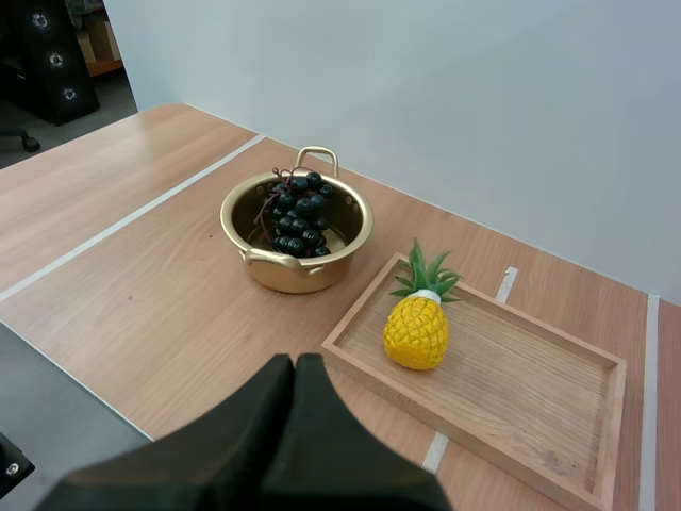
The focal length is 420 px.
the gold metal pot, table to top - 0.085m
